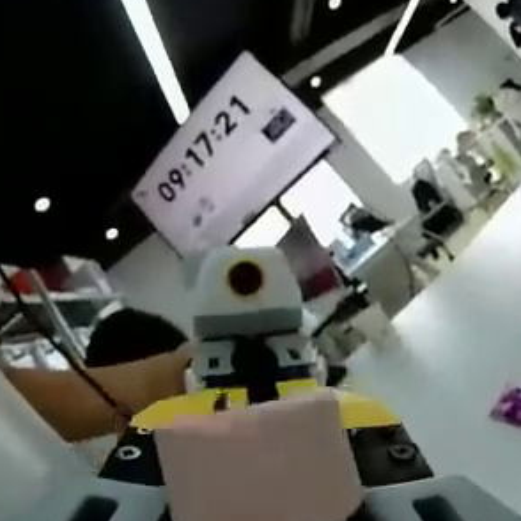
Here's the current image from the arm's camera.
Query: Reading the picture like a line of English text, which of the clock screen at [231, 149] or the purple pack at [520, 404] would you reach last?
Result: the purple pack
Query: A helper must lay a rope straight from the camera to one object. Which requires the longest rope, the clock screen at [231, 149] or the purple pack at [520, 404]?
Result: the clock screen
Query: If the gripper traveled in a straight line from the camera to each object, which trip would be shorter, the purple pack at [520, 404] or the clock screen at [231, 149]?
Result: the purple pack
Query: If the robot finishes with the purple pack at [520, 404] and moves on to the clock screen at [231, 149], is its sideways motion in the image to the right or left?
Result: left
